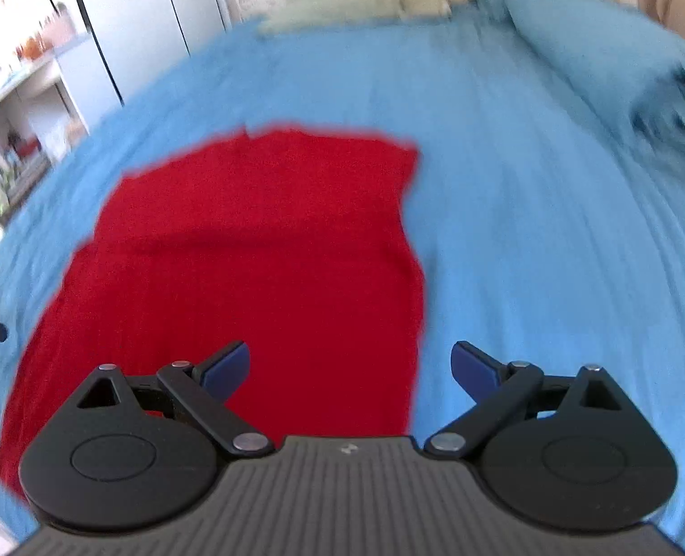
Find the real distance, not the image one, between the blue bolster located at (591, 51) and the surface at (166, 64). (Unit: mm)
1430 millimeters
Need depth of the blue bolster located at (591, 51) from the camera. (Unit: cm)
32.6 centimeters
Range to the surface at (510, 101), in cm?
45.2 centimeters
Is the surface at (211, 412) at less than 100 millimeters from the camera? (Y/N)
Y
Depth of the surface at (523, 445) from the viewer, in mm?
52 millimeters
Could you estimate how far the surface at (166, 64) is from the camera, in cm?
102.8 centimeters
